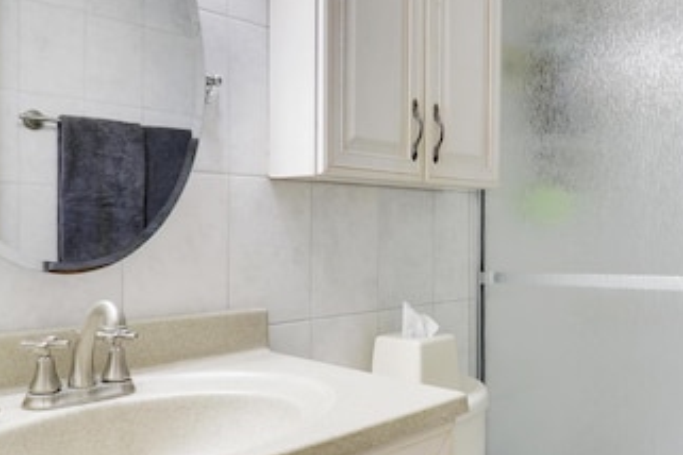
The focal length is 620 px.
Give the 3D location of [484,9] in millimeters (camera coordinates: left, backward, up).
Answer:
(-364, -1547, 542)

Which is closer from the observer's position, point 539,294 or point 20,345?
point 20,345

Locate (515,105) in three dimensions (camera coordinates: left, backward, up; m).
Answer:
(-0.54, -1.85, 0.37)

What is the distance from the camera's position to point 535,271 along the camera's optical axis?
1761 mm

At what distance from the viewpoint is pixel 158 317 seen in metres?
1.19

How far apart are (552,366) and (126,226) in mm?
1198

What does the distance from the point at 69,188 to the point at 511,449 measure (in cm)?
142

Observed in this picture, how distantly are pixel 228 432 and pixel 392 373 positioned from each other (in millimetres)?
550

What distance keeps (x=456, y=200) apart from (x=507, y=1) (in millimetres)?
645

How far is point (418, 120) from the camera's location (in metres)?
1.39

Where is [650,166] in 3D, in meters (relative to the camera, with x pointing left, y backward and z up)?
(-0.80, -1.52, 0.16)

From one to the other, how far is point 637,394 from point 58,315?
1342 millimetres

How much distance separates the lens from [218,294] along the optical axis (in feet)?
4.20

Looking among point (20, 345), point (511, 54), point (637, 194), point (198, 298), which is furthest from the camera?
point (511, 54)

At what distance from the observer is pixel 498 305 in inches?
73.3

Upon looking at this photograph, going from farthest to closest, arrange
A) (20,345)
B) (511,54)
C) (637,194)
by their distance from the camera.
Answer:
1. (511,54)
2. (637,194)
3. (20,345)

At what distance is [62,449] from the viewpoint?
35.2 inches

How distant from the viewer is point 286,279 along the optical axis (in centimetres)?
140

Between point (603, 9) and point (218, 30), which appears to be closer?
point (218, 30)

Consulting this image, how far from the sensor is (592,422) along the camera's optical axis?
63.1 inches

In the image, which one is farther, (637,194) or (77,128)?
(637,194)

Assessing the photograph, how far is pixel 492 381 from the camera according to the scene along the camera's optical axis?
188 cm

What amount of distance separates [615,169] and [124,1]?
1.21m
